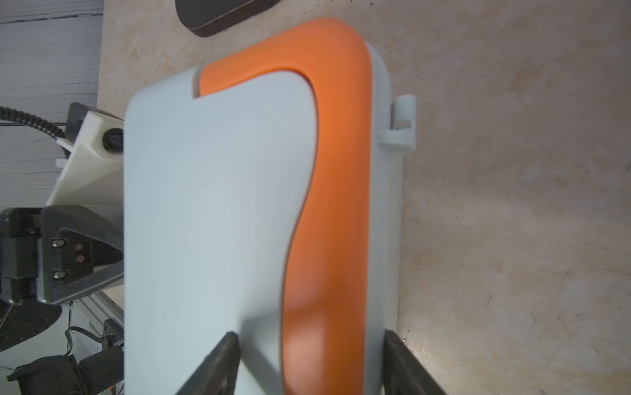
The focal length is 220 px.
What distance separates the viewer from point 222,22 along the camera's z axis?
0.916 ft

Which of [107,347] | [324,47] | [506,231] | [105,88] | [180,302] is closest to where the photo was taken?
[324,47]

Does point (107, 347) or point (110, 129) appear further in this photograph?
point (107, 347)

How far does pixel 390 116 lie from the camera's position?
84 mm

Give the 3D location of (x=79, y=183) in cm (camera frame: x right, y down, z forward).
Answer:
(-15.3, -1.4, 14.5)

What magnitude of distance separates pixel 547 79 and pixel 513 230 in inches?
3.88

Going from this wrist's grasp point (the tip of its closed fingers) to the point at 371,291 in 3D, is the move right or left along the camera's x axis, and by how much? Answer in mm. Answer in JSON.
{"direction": "right", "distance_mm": 21}

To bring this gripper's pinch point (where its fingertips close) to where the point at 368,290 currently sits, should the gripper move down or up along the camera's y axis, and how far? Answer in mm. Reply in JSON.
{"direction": "up", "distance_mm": 22}

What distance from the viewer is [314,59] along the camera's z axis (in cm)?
7.6

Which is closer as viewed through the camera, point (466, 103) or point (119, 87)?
point (466, 103)

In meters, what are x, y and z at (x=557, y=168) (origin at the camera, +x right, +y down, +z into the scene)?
(0.167, -0.023, 0.149)

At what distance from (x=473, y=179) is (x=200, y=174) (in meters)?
0.189

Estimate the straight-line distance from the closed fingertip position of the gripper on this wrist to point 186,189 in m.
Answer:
0.083

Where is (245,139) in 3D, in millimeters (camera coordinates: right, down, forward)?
(-26, -24, 88)

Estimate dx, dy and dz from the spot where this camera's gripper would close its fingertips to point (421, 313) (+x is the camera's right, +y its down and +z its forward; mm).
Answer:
(94, 36, 95)

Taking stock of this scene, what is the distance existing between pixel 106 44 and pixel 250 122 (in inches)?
24.07

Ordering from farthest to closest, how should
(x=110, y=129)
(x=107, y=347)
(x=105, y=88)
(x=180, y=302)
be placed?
(x=105, y=88) → (x=107, y=347) → (x=110, y=129) → (x=180, y=302)

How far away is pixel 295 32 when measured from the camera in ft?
0.266

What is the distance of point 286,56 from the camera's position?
0.081 metres

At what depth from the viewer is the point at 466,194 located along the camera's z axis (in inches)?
6.83

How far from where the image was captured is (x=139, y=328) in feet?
0.400

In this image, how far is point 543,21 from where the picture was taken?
0.151 m

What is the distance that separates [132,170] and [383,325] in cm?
14.7

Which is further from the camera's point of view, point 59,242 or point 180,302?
point 59,242

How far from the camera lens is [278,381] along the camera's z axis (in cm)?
8.4

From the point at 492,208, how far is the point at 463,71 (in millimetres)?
101

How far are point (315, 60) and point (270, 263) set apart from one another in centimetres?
7.1
